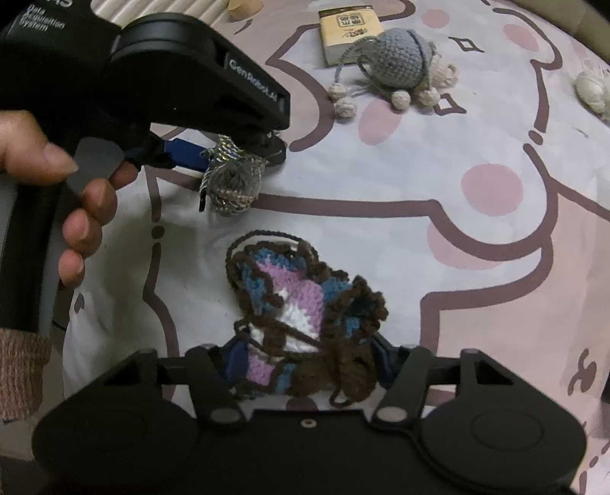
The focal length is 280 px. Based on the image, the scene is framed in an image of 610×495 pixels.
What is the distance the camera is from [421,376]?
7.2cm

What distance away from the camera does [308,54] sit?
21.4 cm

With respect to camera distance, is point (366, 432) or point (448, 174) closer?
point (366, 432)

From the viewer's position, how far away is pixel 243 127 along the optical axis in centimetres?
12.4

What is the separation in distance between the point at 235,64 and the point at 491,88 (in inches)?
8.56

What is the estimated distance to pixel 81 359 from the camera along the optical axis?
0.221 m

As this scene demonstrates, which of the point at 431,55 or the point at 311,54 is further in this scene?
the point at 311,54

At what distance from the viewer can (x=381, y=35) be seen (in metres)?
0.149

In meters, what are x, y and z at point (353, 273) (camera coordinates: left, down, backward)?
(-0.026, 0.006, -0.174)

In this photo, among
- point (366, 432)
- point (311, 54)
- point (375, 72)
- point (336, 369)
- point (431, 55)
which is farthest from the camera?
point (311, 54)

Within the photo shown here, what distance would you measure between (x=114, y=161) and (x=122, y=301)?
0.493 feet

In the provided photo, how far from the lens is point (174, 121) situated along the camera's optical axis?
0.105 metres

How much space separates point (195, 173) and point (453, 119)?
0.212m

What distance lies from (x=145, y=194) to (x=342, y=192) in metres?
0.183

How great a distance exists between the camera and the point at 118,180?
0.407 ft

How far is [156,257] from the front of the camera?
210 mm

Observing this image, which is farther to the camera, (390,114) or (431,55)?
(390,114)

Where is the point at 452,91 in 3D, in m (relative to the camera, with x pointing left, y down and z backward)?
(-0.114, -0.140, -0.178)

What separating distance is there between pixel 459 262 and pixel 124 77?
19.1 cm

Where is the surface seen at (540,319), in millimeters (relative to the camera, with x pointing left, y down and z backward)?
(-153, 37, -141)

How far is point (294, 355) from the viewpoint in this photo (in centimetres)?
11.2

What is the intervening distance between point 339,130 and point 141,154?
0.137 metres

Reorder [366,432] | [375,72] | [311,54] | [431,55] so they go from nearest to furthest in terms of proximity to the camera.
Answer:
[366,432]
[431,55]
[375,72]
[311,54]
